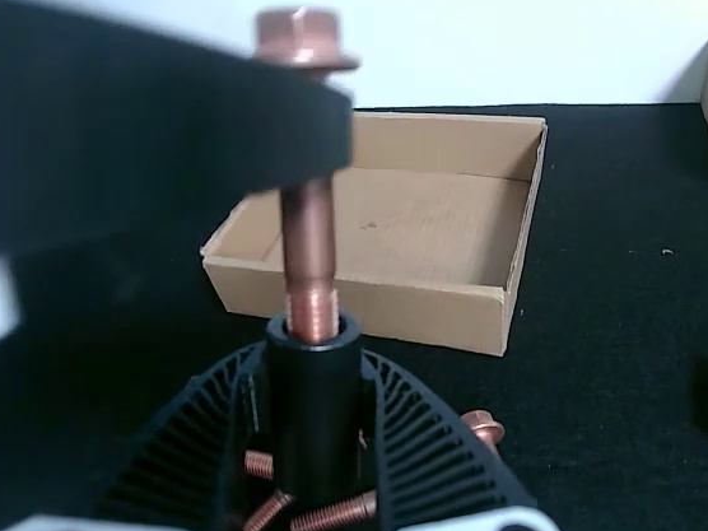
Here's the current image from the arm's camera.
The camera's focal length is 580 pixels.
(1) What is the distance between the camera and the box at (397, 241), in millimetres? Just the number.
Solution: 352
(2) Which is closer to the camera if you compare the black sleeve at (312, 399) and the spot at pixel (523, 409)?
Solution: black sleeve at (312, 399)
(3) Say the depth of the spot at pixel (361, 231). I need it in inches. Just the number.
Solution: 14
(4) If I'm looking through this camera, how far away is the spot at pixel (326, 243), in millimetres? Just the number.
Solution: 115
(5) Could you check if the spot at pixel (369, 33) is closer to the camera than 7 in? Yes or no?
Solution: No
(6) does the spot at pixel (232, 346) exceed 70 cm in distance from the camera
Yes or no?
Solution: No
